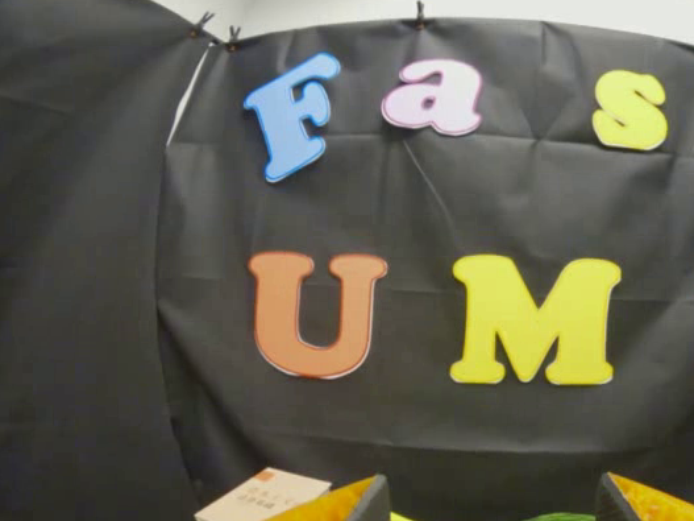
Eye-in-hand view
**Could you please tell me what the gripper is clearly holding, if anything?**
Nothing that can be seen.

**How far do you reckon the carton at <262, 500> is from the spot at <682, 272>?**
The segment joining the carton at <262, 500> and the spot at <682, 272> has a length of 113.7 cm.

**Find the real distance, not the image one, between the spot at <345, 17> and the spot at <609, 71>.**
The spot at <345, 17> and the spot at <609, 71> are 107.7 cm apart.

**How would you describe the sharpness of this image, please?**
Slightly soft, but the letters are readable.

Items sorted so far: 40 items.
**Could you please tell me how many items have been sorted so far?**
So far, 40 items have been sorted.

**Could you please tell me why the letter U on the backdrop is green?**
The letter U is actually orange-brown, not green.

